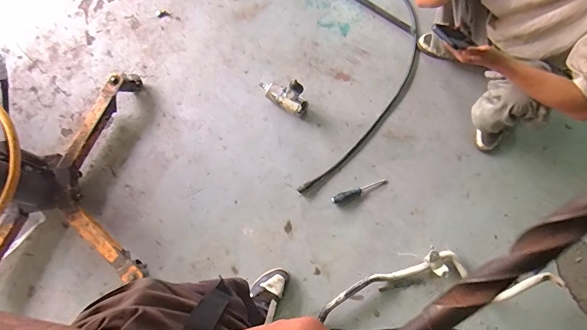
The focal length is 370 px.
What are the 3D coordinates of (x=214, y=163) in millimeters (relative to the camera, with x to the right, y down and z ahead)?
(-293, -6, 1374)

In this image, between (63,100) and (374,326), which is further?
(63,100)

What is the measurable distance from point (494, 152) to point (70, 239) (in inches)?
61.02

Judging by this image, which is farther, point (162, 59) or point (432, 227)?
point (162, 59)

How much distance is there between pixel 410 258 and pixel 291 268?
0.413 m

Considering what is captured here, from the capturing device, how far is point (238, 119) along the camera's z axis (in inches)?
55.76

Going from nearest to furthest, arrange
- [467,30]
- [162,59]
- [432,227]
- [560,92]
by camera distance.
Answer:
[560,92], [467,30], [432,227], [162,59]

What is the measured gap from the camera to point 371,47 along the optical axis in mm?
1459

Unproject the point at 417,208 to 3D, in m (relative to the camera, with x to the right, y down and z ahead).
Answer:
(0.457, 0.161, 1.365)

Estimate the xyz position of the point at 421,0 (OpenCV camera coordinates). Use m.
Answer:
(0.353, -0.455, 1.023)

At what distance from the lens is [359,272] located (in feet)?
4.275

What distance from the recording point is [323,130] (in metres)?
1.391

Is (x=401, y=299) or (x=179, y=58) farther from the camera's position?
(x=179, y=58)

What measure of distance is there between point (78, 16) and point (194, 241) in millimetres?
1043

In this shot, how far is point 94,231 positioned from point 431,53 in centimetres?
135.6

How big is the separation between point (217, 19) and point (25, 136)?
85.0 cm

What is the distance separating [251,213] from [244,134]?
304 mm

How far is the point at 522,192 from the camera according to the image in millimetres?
1259

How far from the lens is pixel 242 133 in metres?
1.411

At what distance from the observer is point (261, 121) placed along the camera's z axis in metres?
1.420

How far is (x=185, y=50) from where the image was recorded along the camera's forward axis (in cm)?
147.0

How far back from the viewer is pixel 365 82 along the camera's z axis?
4.696 feet

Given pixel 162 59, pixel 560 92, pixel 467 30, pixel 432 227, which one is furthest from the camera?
pixel 162 59
